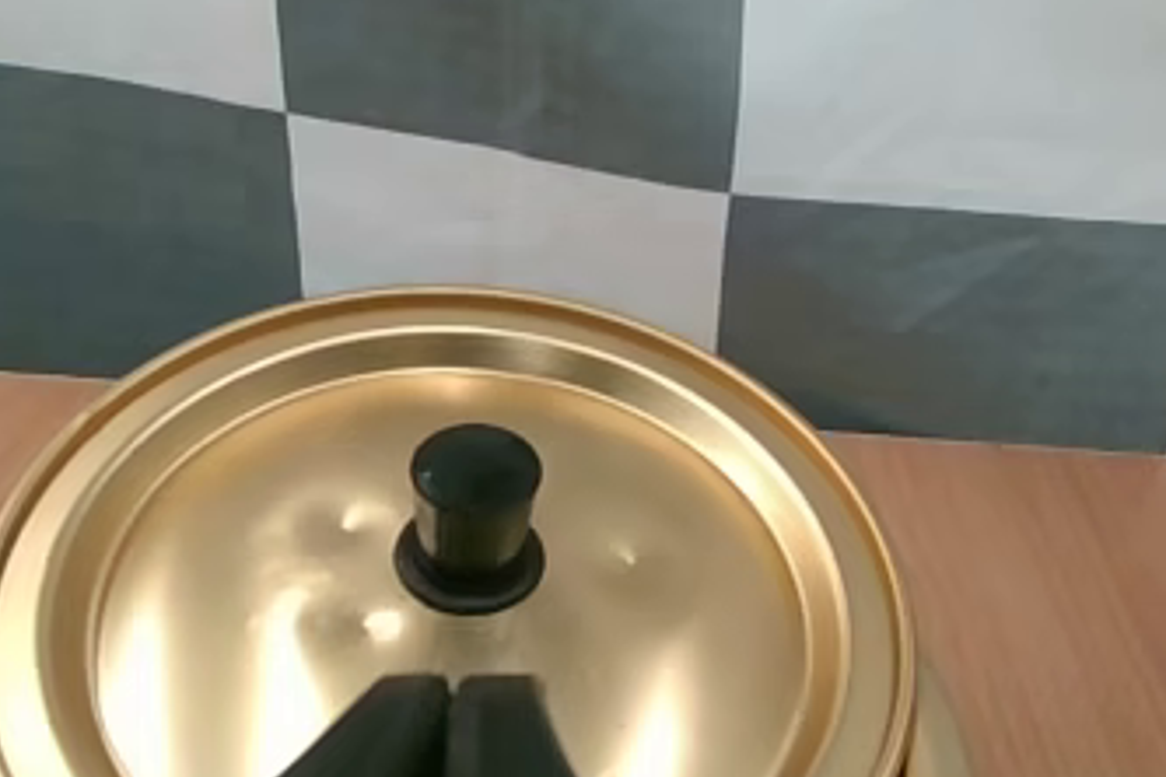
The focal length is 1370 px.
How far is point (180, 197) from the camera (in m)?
0.503
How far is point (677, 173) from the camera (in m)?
0.445
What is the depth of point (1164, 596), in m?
0.391
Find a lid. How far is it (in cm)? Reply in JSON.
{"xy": [351, 491], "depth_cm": 27.0}
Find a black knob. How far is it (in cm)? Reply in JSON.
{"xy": [467, 554], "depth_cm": 23.8}
